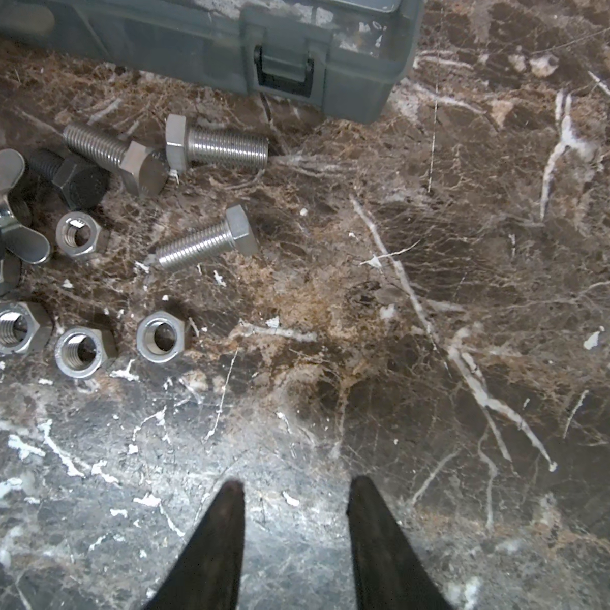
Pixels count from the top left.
If the left side of the image is trimmed away right up to the gripper, is the black screw at (79,181) removed?
yes

Panning a tight window horizontally from the silver screw at (228,236) toward the silver nut at (18,325): is that a pan to the left or right?
left

Viewed from the camera, which direction does the black screw at (79,181) move if it trades places with the silver screw at (228,236): right or left?
right

After spinning the image a half circle, would the silver nut at (18,325) lie right or left of centre?
right

